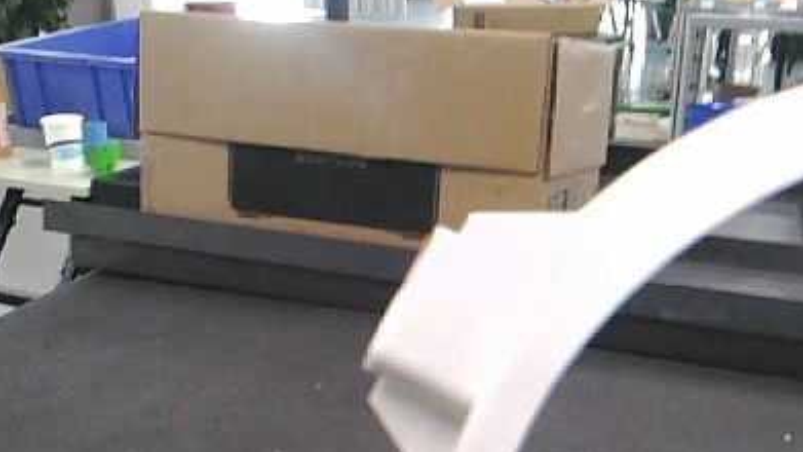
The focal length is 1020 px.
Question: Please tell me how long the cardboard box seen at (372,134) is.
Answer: Approx. 0.49 m

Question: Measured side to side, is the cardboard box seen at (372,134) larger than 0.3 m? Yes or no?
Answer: No

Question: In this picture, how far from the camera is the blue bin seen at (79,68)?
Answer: Approx. 1.74 m

